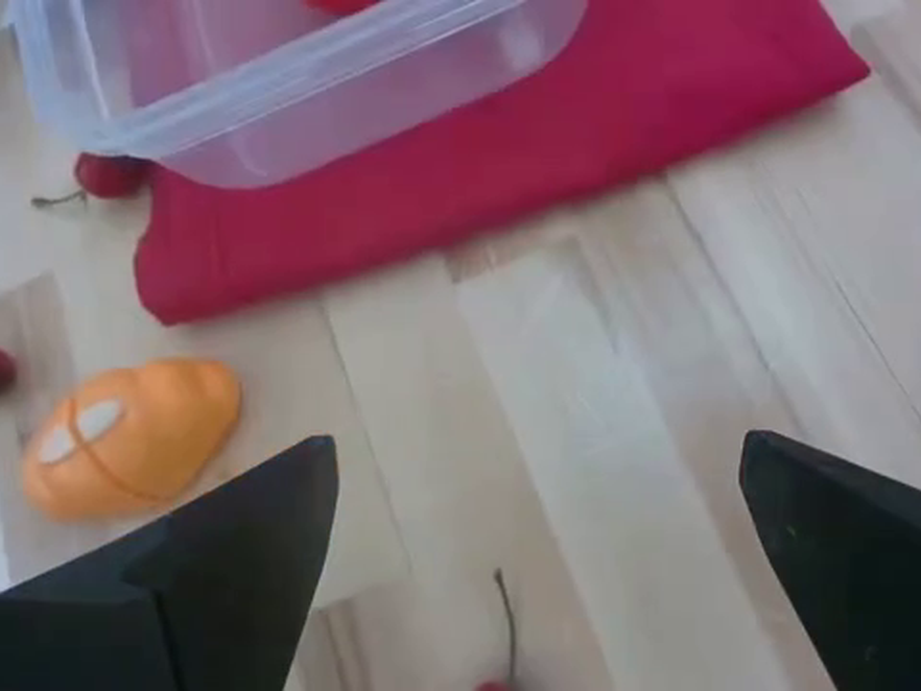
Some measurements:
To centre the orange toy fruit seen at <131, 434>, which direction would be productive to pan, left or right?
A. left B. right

A. left

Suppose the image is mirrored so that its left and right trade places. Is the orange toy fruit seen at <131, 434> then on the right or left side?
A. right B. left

A. right

